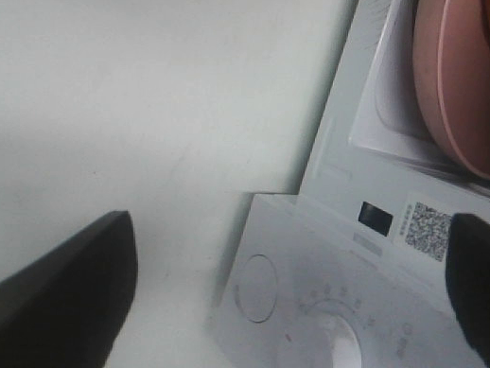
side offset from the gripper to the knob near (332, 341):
Right by 1.9 cm.
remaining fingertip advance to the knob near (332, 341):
6.2 cm.
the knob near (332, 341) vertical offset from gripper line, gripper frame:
Down by 9.5 cm.
